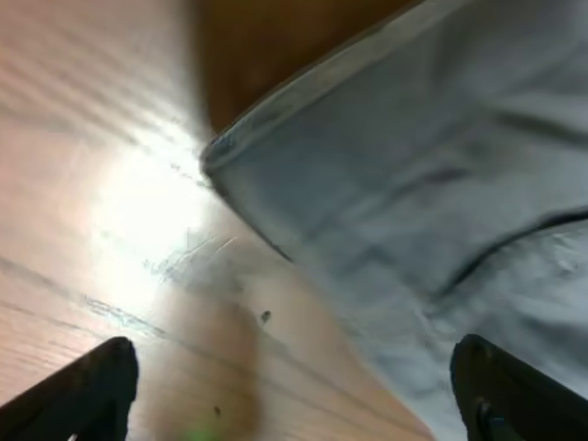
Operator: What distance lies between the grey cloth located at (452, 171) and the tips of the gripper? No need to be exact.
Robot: about 11 centimetres
